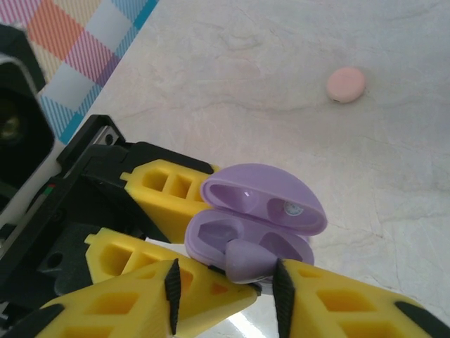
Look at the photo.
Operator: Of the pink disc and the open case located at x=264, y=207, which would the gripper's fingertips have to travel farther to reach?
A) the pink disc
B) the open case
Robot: A) the pink disc
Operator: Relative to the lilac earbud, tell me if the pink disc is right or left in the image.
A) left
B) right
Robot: B) right
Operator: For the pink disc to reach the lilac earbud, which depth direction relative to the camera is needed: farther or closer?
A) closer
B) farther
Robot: A) closer
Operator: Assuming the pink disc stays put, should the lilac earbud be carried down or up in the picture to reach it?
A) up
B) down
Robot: A) up
